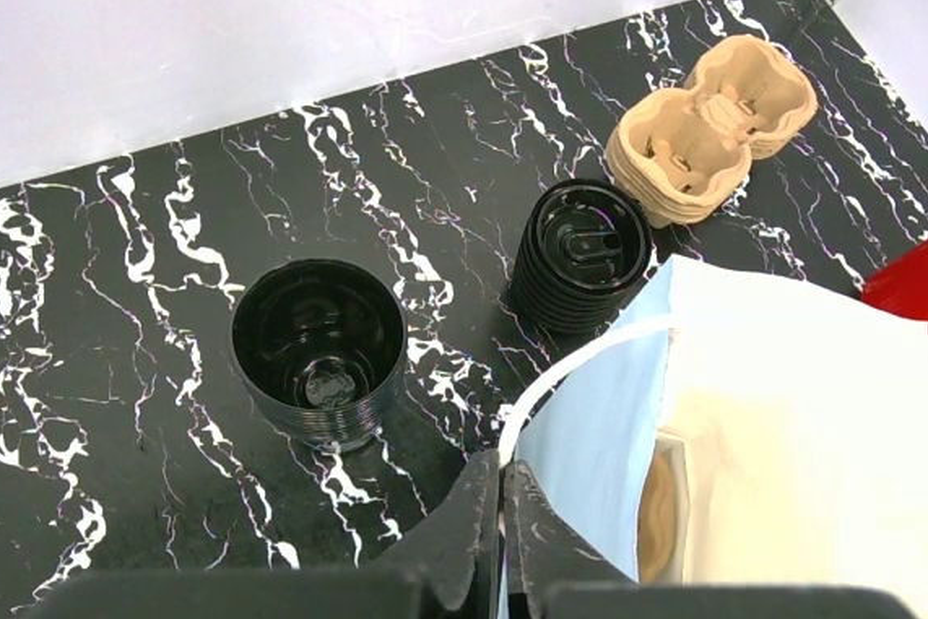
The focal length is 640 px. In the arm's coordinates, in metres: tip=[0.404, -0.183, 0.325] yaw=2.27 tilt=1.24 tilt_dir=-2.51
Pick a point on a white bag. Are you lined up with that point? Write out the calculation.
White bag: at (816, 418)
Spot straight below the gripper: (506, 474)
Offset right in the picture ≈ 0.152 m
Offset up in the picture ≈ 0.054 m
Picture right, in the arm's axes = (cos(yaw), sin(yaw)) = (cos(2.27), sin(2.27)) = (-0.644, 0.765)
Picture up, in the arm's axes = (-sin(yaw), cos(yaw)) = (-0.765, -0.644)
Move = offset right * picture right + offset up * picture up = 0.152 * (-0.644, 0.765) + 0.054 * (-0.765, -0.644) = (-0.139, 0.082) m
New position = tip + move = (0.404, -0.183) + (-0.139, 0.082) = (0.265, -0.101) m
Distance to move = sqrt((-0.139)^2 + 0.082^2) = 0.161 m
Lined up (within 0.02 m)? 0.161 >= 0.02, so no
